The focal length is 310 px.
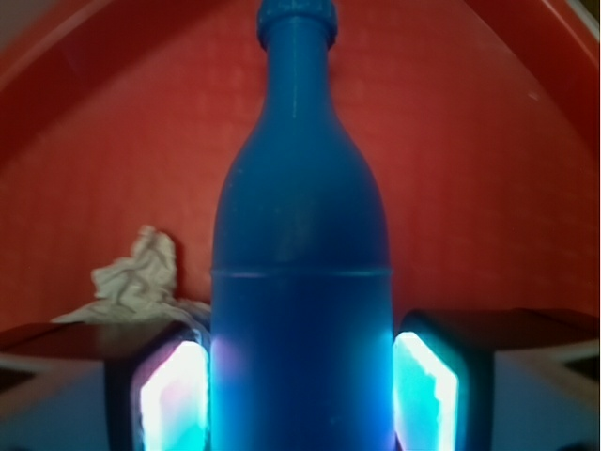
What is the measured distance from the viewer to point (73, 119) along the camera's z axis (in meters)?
0.098

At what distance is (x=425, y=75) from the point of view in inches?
4.17

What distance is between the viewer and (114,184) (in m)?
0.098

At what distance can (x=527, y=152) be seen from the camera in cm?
10.5

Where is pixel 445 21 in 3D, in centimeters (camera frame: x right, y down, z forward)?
(5.9, -7.8, 10.8)

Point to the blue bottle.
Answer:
[300, 283]

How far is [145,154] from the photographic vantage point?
9.9cm

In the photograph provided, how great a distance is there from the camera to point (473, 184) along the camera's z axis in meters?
0.104

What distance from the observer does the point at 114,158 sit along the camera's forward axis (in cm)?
9.8

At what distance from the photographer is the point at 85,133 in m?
0.098

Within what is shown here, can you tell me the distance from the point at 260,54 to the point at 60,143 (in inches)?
2.87

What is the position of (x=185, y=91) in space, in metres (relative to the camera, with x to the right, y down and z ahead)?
(-0.033, -0.046, 0.101)
